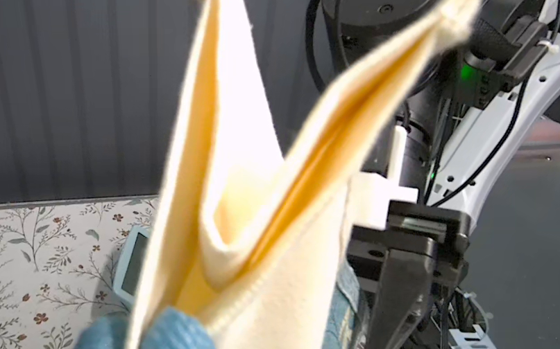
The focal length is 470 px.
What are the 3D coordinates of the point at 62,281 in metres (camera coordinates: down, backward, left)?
(0.133, -0.561, 0.281)

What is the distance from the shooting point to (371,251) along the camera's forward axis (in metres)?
0.280

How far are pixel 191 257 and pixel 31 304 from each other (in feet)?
1.792

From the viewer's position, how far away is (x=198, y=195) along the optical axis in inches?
3.15

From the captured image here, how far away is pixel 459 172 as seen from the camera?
1.154 ft

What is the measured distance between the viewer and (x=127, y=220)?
2.214ft

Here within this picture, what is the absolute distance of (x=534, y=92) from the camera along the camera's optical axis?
1.270 feet

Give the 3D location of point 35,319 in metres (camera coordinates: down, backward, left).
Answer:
(0.167, -0.509, 0.291)

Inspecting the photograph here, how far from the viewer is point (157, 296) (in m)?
0.076

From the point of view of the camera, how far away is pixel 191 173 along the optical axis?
0.259ft

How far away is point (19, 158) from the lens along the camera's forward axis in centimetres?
67.5

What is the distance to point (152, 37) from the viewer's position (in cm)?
65.1

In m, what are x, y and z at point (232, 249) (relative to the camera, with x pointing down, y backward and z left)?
(0.012, -0.078, 0.008)
